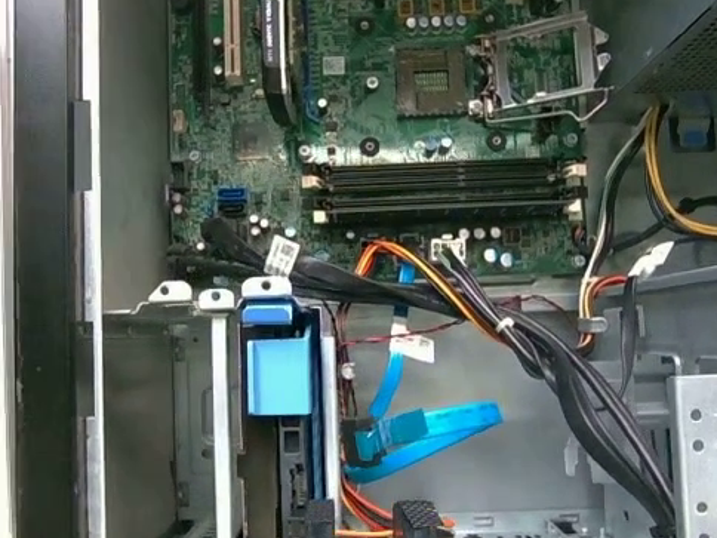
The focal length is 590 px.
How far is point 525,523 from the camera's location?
343 millimetres

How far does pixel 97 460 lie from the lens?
0.188m

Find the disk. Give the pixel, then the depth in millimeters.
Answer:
(276, 386), 200 millimeters

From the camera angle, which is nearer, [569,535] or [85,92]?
[85,92]

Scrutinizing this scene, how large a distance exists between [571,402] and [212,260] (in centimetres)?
18.0

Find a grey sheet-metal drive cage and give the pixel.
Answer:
(177, 386)

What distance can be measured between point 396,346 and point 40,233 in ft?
0.553

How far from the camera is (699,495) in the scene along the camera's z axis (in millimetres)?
193

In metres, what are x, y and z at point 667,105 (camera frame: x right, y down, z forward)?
(0.174, -0.092, 0.344)

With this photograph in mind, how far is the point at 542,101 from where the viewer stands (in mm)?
341

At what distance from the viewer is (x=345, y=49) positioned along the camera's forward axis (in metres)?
0.362

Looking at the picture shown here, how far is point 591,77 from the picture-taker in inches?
13.11

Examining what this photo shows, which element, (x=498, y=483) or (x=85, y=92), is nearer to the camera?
(x=85, y=92)

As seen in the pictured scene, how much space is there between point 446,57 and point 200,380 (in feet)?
0.801

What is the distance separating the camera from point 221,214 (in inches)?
13.56

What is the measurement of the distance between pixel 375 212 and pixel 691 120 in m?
0.203

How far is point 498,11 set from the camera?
1.193ft

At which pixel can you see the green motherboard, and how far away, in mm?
(421, 134), 356 mm

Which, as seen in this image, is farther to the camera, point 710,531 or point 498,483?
point 498,483

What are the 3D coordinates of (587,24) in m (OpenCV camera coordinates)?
(0.126, -0.135, 0.338)
